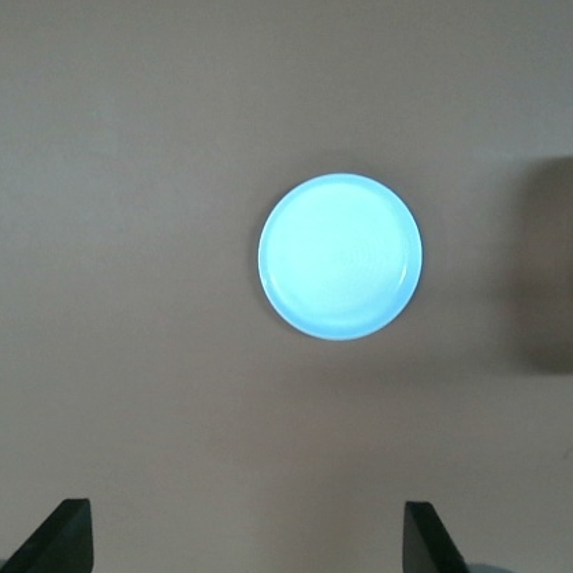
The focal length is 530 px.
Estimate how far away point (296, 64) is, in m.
0.580
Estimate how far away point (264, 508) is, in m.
0.675
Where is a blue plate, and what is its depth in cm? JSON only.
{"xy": [341, 242], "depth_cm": 61.1}
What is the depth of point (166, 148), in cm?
59.3
